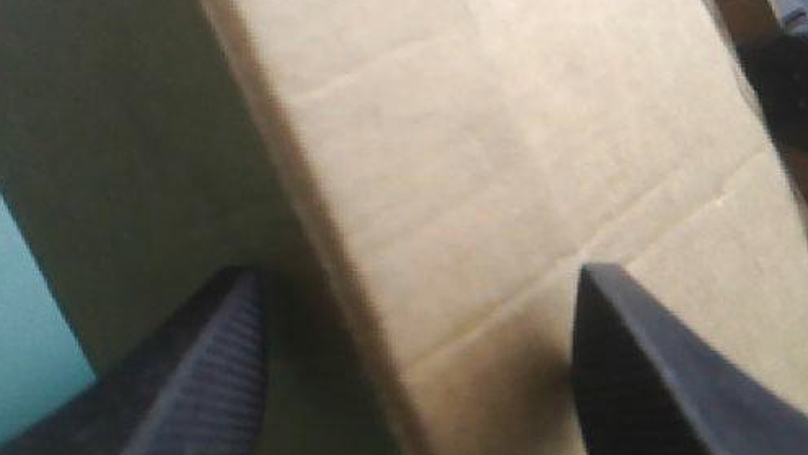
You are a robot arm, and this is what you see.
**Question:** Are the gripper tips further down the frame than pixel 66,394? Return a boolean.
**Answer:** false

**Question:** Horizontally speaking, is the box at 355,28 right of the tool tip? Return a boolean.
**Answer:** false

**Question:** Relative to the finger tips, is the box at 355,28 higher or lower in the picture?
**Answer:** higher

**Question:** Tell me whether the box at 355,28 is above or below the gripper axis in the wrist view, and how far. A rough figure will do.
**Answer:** up by 4 centimetres

